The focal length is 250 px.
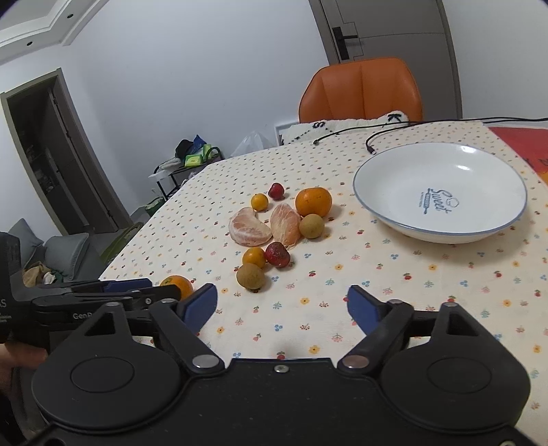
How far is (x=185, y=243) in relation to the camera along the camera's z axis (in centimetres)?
36.1

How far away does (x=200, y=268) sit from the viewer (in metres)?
0.30

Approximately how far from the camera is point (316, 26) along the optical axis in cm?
127.7

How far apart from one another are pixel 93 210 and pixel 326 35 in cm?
304.2

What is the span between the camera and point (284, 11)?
124.7 centimetres

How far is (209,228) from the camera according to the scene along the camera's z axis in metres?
0.38

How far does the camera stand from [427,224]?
0.769 ft

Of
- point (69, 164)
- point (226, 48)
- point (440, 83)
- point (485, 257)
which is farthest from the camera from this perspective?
point (69, 164)

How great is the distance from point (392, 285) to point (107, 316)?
20.1cm

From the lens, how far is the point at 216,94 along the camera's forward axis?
1.72 metres

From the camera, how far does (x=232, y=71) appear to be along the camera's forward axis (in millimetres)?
1591

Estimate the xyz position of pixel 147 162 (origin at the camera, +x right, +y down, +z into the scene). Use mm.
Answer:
(-1340, -636, 2248)

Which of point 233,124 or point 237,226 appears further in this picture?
point 233,124

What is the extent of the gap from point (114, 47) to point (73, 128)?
98.0cm

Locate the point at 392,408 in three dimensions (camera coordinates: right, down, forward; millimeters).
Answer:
(23, 38, 39)

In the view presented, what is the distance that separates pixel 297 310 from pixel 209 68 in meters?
1.94

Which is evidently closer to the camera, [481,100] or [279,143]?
[481,100]

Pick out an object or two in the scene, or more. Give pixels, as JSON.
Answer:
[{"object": "white bowl", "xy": [377, 202]}, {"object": "lone orange", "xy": [178, 285]}]
